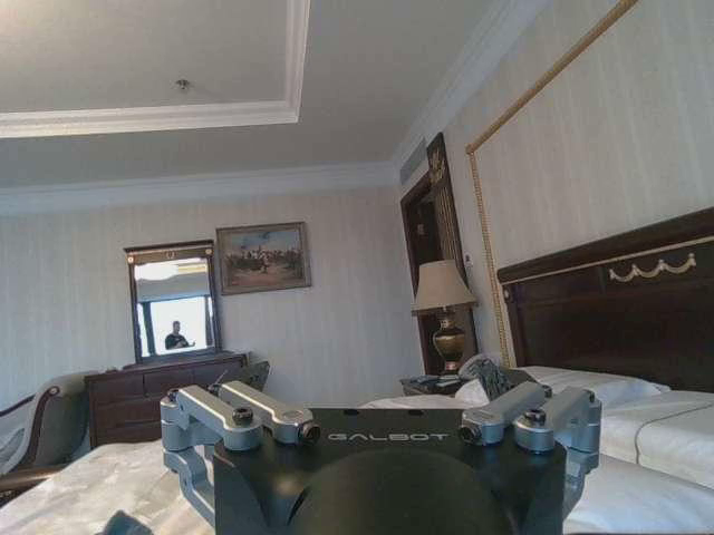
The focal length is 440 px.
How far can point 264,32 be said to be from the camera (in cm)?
236.0

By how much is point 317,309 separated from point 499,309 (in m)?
1.833

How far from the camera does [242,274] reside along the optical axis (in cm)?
387.5

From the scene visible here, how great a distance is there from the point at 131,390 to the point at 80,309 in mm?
970

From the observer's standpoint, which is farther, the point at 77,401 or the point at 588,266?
the point at 77,401

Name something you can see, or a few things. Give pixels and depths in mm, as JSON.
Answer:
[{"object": "black headboard", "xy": [626, 305], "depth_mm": 1559}, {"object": "bedside lamp", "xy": [442, 312], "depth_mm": 2811}]

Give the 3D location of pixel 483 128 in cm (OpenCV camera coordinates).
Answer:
(76.6, -82.3, 252.6)

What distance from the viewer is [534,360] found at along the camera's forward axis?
2.180m

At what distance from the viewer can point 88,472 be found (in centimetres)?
146.5

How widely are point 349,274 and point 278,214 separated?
857 millimetres

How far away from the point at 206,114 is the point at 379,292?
2.090 m

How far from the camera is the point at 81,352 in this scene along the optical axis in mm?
3566

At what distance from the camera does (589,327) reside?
1.761 meters

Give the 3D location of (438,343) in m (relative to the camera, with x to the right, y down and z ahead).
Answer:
(0.550, 0.464, 2.752)

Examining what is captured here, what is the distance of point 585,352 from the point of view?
1.800m

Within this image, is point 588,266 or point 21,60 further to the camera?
point 21,60

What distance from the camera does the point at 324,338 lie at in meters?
3.917

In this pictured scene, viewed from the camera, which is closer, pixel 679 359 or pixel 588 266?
pixel 679 359
